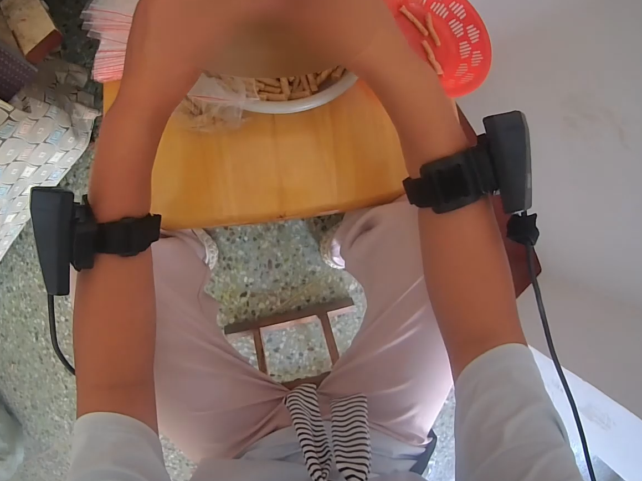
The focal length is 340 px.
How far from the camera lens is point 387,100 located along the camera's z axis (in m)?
0.215

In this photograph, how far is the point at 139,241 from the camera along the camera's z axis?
218 mm

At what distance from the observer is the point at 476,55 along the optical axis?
0.343m

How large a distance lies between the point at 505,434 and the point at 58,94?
76.3cm

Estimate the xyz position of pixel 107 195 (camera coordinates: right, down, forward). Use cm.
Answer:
(-14.3, -3.0, 19.5)

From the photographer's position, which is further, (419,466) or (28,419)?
(28,419)

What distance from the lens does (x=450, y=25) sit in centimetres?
35.2

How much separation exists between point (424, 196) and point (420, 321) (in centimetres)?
14.4

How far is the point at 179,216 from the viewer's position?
1.148 ft

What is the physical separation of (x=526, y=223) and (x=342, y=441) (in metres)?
0.246

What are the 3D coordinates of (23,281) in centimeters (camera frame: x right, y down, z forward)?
(-86.8, 13.7, 71.6)

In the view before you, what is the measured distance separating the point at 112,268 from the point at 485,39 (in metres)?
0.458

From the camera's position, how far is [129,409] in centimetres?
19.7

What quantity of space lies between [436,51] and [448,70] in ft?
0.093

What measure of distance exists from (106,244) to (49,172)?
60.9 cm

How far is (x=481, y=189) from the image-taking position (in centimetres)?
22.3

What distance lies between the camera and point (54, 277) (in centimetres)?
16.8

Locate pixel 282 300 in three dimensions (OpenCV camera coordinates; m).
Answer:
(-0.092, 0.147, 0.821)

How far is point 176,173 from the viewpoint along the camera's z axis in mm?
341
